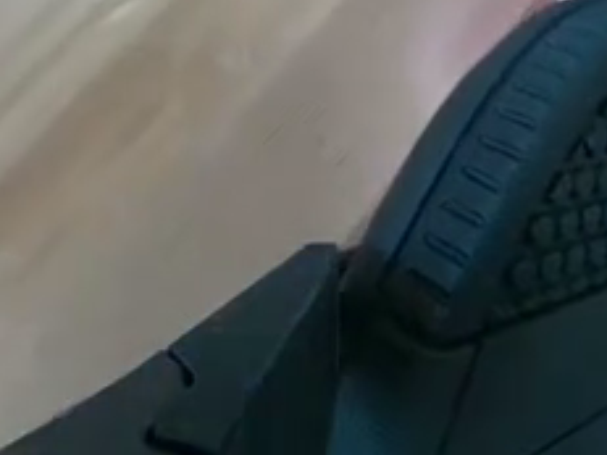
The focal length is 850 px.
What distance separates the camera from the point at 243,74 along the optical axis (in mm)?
183

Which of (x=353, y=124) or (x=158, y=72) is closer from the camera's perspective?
(x=158, y=72)

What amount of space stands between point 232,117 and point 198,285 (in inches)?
1.43

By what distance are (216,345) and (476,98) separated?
0.055 metres

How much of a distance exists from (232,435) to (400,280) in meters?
0.049

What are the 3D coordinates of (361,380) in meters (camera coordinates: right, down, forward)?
(0.007, 0.019, 0.108)

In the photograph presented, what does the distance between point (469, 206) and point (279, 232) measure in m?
0.092

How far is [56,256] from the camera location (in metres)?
0.168

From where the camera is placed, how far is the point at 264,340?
0.078 meters

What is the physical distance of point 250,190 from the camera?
19.0 centimetres

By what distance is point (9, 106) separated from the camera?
15.8 cm

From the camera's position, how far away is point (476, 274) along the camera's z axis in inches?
4.19

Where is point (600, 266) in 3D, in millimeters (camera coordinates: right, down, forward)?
(44, 6, 122)

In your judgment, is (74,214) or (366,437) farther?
(74,214)

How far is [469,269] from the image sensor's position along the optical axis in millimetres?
106

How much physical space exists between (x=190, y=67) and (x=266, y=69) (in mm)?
18

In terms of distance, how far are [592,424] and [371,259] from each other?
51 mm

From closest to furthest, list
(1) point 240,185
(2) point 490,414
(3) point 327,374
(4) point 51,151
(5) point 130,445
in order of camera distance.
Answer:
(5) point 130,445 → (3) point 327,374 → (2) point 490,414 → (4) point 51,151 → (1) point 240,185

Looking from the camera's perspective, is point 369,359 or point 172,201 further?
point 172,201

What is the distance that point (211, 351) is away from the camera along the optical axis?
0.252ft

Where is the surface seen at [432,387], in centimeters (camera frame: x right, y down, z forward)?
(1.6, 2.0, 10.7)

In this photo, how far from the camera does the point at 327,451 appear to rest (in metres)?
0.102

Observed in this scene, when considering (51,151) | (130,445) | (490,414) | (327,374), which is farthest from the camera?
(51,151)
